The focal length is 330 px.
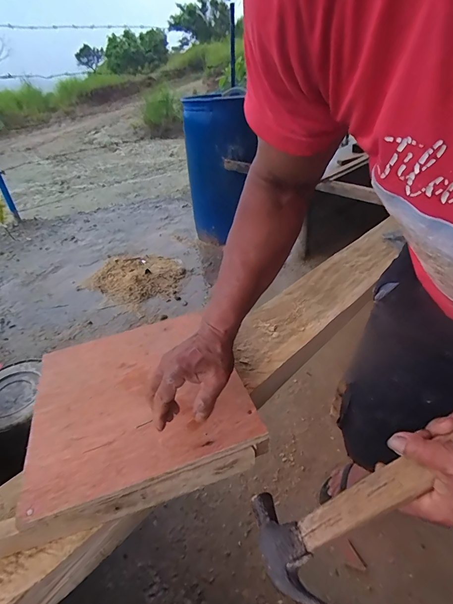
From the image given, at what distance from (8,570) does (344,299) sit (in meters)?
0.712

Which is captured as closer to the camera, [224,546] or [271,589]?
[271,589]

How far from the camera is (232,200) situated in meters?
2.494

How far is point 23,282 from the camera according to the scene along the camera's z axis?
2114 mm

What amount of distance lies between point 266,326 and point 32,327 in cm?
143.4

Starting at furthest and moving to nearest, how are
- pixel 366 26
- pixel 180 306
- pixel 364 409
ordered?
pixel 180 306 → pixel 364 409 → pixel 366 26

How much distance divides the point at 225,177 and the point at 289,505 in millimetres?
2106

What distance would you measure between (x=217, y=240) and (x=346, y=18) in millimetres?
2312

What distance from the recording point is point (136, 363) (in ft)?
1.813

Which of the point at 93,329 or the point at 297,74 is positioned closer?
the point at 297,74

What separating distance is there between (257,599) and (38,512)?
2.100 feet

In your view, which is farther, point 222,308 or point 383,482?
point 222,308

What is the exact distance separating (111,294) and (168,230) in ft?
3.599

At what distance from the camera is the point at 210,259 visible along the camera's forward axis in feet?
7.457

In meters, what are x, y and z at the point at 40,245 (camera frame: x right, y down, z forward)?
(-1.439, -0.439, 2.546)

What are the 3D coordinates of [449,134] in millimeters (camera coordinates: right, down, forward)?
(117, -88, 173)

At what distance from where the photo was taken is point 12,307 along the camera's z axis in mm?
1816

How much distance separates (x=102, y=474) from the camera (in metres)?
0.397

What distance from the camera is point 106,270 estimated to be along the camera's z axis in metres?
2.156

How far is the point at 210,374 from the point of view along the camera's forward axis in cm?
38.8

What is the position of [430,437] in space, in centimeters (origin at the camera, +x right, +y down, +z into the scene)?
(20.1, 13.3, 32.4)

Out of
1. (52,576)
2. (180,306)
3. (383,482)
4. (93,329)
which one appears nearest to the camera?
(383,482)

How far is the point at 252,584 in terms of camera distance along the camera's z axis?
765mm
